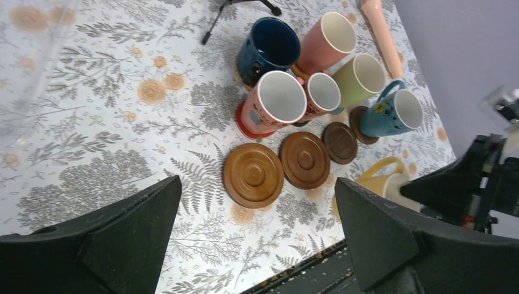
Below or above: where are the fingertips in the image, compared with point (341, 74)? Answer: below
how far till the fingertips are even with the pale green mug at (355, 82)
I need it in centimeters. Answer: 31.0 centimeters
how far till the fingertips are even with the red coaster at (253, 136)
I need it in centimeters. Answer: 23.3 centimeters
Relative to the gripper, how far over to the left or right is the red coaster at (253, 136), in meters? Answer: left: 0.012 meters
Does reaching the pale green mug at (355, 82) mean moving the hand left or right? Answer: right
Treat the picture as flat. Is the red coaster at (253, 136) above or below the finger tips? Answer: above
